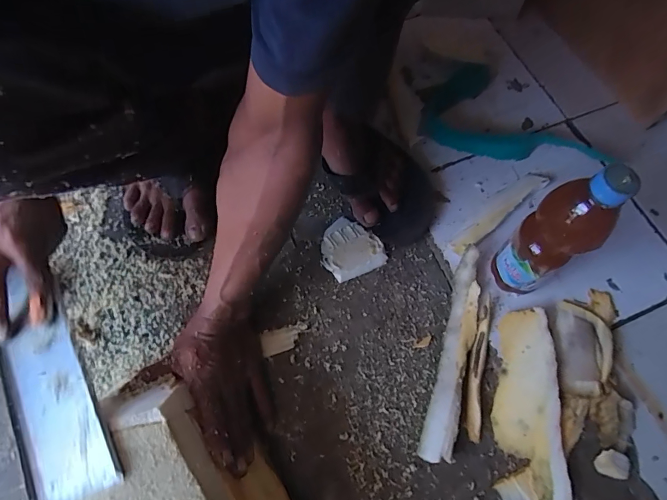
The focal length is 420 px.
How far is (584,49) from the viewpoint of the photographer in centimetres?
61.7

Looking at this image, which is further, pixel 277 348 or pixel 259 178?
pixel 277 348

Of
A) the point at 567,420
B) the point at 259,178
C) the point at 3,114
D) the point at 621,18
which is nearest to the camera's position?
the point at 3,114

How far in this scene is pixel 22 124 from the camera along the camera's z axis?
260 mm

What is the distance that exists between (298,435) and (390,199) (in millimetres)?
313

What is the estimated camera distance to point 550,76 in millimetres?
640

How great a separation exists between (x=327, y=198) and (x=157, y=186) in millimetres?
227

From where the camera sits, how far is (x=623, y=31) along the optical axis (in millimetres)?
565

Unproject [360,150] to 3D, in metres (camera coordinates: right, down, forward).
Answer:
(0.037, -0.134, 0.566)

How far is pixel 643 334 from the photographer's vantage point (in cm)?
56.8

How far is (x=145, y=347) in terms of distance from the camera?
1.726ft

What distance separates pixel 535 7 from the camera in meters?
0.656

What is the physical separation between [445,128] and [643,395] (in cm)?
42.9

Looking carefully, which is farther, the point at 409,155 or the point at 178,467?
the point at 409,155

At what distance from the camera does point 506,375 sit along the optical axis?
1.645 ft

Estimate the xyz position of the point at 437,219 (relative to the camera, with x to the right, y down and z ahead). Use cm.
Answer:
(14.4, -4.3, 57.4)

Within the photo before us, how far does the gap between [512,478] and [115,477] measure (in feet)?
1.353

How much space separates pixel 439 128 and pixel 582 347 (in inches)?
13.99

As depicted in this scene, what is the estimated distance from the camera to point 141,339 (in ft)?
1.743

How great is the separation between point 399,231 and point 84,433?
0.415 meters

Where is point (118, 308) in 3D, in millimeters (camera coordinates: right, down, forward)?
(-271, 73, 546)

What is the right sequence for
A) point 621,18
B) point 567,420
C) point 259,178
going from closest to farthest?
point 259,178 → point 567,420 → point 621,18
